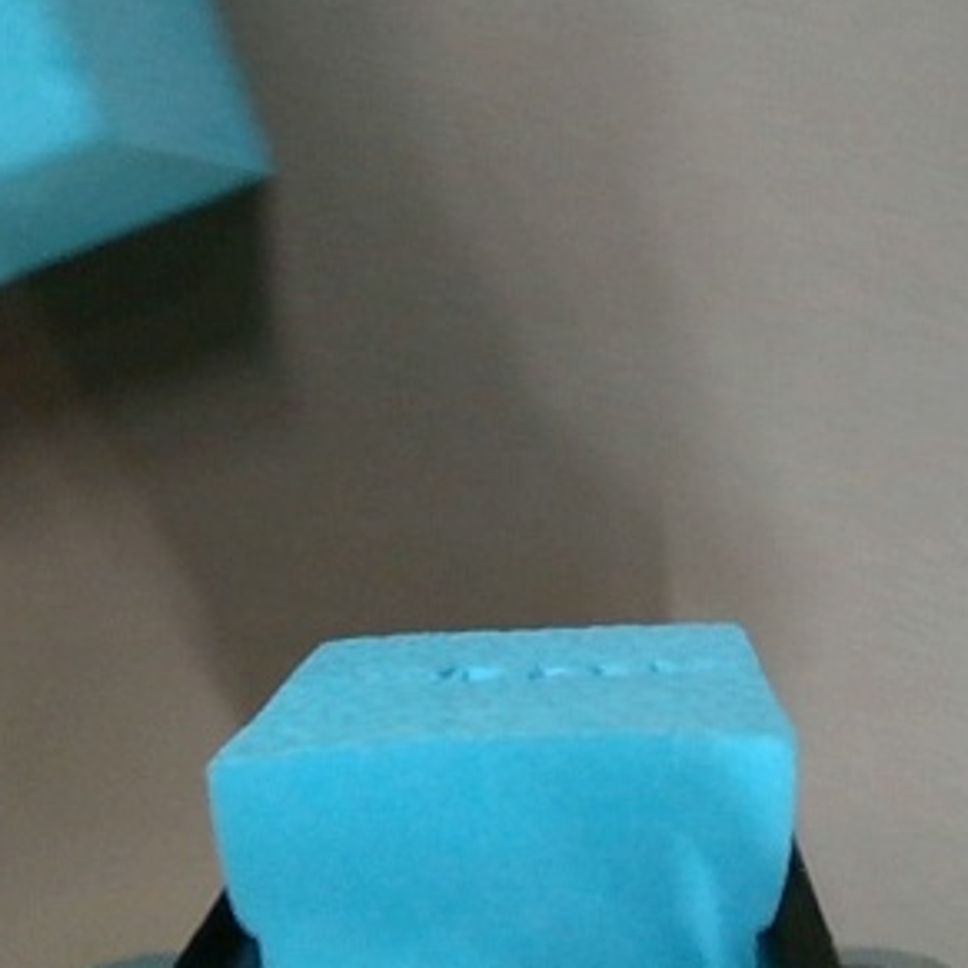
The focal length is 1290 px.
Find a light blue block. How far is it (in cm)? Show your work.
Position in the image: (507, 846)
Edge pixels: (237, 914), (773, 914)
Apparent size = 773 - 237 = 536 px
Actual size ≈ 5.4 cm
Depth = focal length × actual size / apparent size = 1290 × 5.4 / 536 = 13.0 cm
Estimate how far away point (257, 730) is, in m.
0.134
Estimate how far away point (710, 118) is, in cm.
20.2
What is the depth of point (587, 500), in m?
0.210
